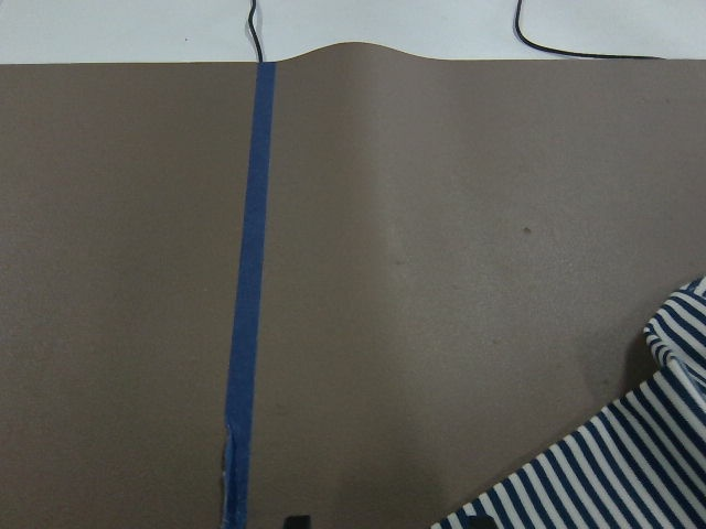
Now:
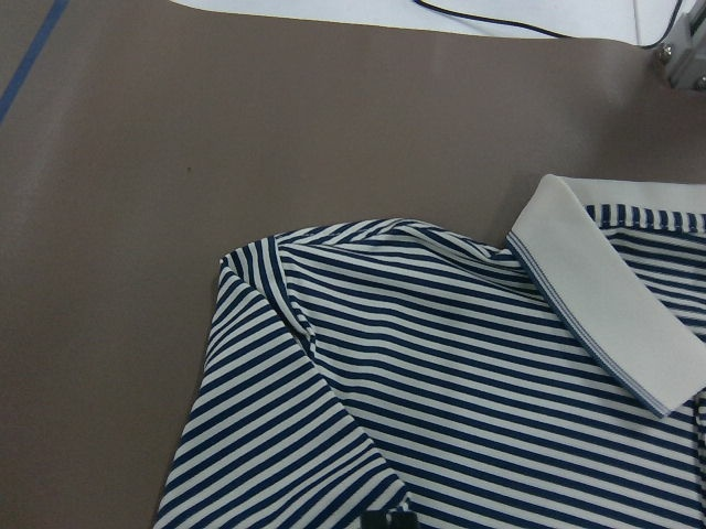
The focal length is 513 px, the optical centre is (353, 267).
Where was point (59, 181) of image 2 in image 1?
[373, 265]
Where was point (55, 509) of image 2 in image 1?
out of view
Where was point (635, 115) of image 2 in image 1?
out of view
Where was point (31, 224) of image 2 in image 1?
[367, 323]
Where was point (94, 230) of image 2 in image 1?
[452, 318]
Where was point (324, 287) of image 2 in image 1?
out of view
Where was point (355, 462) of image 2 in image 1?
out of view
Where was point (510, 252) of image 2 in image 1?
out of view
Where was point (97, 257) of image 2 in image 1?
[474, 350]
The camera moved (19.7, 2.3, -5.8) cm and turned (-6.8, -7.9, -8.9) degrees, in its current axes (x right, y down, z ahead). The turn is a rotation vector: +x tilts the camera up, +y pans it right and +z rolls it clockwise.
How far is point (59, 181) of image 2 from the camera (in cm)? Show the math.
Match in image 1: (373, 265)
Lens distortion: small
Without the rotation = (373, 265) rotated by (6.8, 7.9, 8.9) degrees = (450, 212)
Parallax in x = 450 - 59 = 391 px
Pixels from centre = 450 - 353 = 97 px
Depth = (focal length * move right - pixels from centre * move ahead) / parallax = (513 * 19.7 - 97 * (-5.8)) / 391 = (10106.1 - (-562.6)) / 391 = 10668.7 / 391 = 27.3 cm
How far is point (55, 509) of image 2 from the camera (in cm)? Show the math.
Match in image 1: out of view, so can't triangulate
Estimated depth ≈ 20.6 cm
